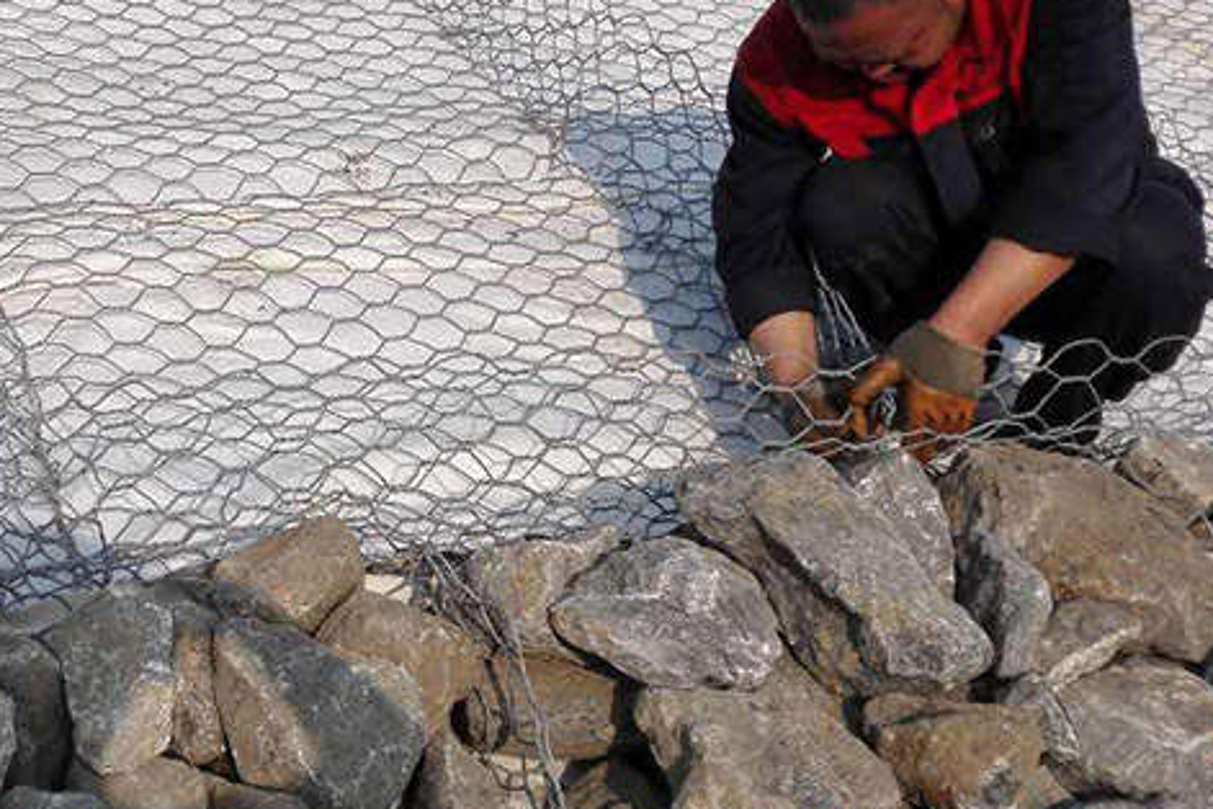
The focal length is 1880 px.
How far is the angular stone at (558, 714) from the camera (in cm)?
213.3
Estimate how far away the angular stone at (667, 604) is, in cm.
213.1
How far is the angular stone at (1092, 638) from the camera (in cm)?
226.8
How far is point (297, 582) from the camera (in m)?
2.11
